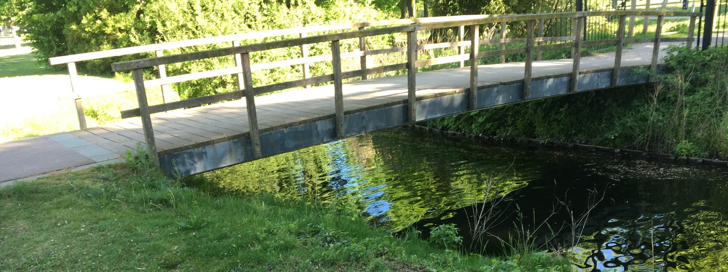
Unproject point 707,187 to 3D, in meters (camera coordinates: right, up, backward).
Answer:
(5.86, -0.88, -9.07)

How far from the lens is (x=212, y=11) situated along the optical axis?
1412cm

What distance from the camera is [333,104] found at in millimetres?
8133

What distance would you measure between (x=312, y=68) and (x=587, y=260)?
996cm

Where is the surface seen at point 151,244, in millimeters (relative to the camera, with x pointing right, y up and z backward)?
(-1751, -894, -4371)

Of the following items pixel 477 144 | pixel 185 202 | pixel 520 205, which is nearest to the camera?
pixel 185 202

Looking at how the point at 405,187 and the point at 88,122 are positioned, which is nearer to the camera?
the point at 405,187

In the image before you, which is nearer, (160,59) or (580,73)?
(160,59)

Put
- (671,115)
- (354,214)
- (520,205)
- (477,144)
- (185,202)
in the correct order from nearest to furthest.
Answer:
(185,202) < (354,214) < (520,205) < (671,115) < (477,144)

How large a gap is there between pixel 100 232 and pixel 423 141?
10.0 meters

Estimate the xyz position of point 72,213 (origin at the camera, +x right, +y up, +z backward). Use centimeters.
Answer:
(-266, -71, -486)

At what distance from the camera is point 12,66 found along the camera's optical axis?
27.7m

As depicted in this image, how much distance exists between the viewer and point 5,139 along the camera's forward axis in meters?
9.45

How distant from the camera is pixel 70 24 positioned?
22.1 meters

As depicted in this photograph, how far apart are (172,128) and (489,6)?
1466 centimetres

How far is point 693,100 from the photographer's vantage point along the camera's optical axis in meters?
11.0

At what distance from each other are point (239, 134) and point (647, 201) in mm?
6579

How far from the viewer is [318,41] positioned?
22.0ft

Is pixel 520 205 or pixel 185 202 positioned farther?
pixel 520 205

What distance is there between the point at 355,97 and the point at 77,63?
20.0 m

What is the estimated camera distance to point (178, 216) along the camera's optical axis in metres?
5.07

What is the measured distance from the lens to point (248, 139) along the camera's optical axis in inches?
259

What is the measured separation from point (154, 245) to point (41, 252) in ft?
2.71
